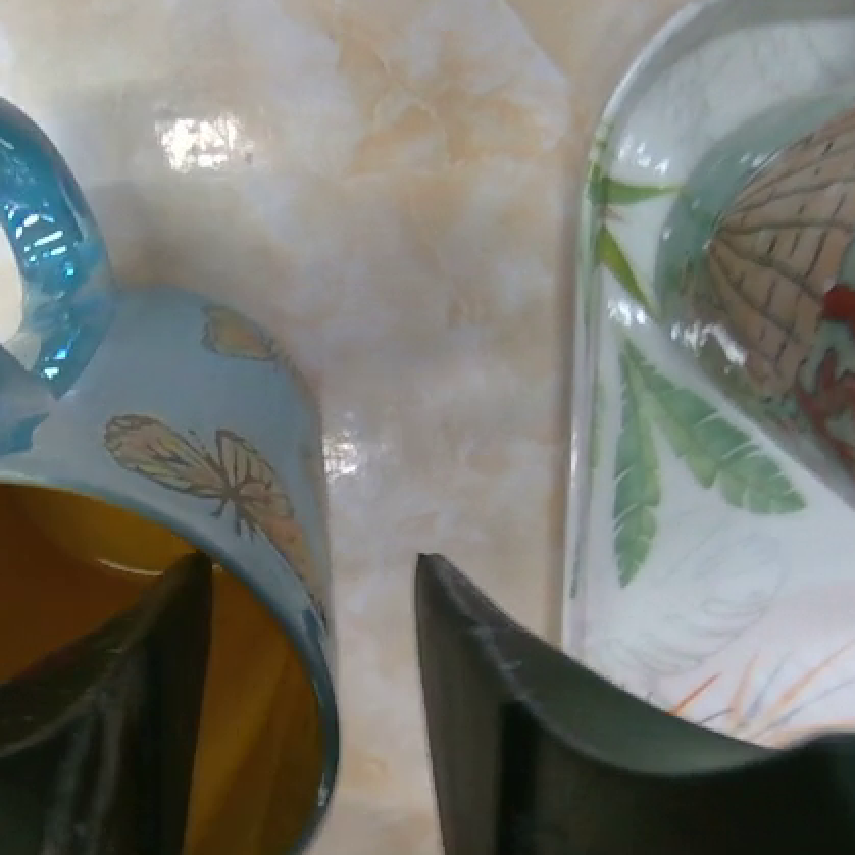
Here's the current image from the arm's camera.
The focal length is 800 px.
Imagine wiping the image blank with a sideways stroke beginning at the left border. Does the mug at pixel x=41, y=466 vanish ahead of the centre point?
(A) yes
(B) no
Answer: (A)
If the robot turns its camera a little to the right, does the leaf-patterned tray at pixel x=731, y=592 move toward the middle of the view?
(A) yes
(B) no
Answer: (A)
